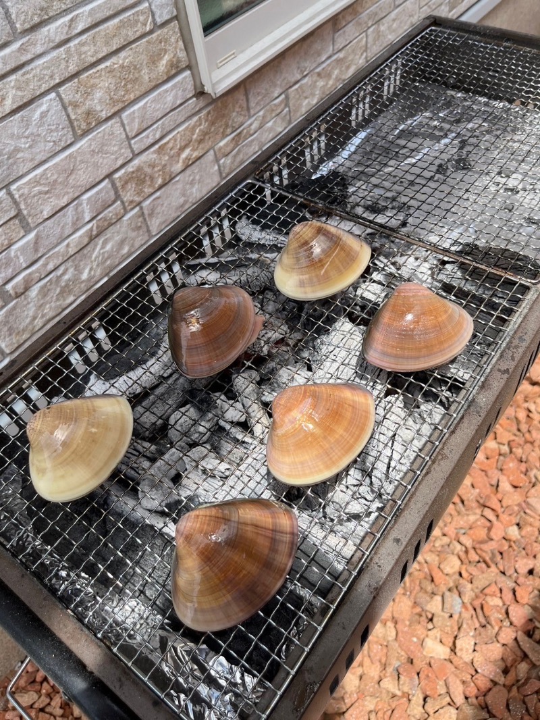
What distance separates the stone brick at pixel 181,148 from the camera? [cm] Just the number. 87.4
From the camera, how far is the spot at 289,415? [cm] Just the number. 67.5
How much distance separates the camera from the spot at 349,494? [cm] Just the number. 69.5
Depth to the spot at 316,323, please. [cm] Just the number. 80.5
depth from camera for the spot at 125,213
[cm] Just the number. 84.9
